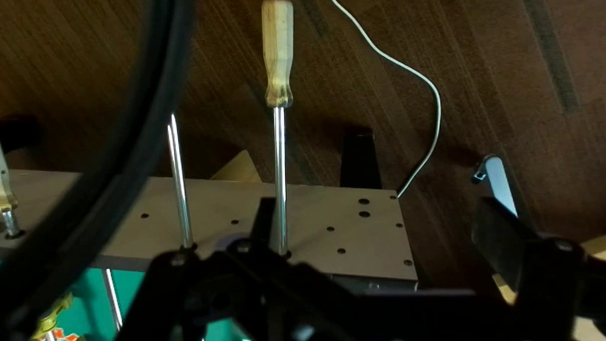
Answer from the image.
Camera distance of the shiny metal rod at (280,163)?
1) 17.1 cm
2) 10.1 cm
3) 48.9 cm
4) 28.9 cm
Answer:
3) 48.9 cm
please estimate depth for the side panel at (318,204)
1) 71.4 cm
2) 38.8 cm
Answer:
1) 71.4 cm
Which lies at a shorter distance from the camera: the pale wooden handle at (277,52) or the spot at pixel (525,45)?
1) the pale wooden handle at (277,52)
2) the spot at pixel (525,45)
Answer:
1) the pale wooden handle at (277,52)
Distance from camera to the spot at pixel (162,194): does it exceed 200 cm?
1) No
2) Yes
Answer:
1) No
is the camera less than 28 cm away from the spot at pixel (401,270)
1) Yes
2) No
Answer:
2) No
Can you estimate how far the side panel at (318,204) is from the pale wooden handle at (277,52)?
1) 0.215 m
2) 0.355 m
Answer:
2) 0.355 m
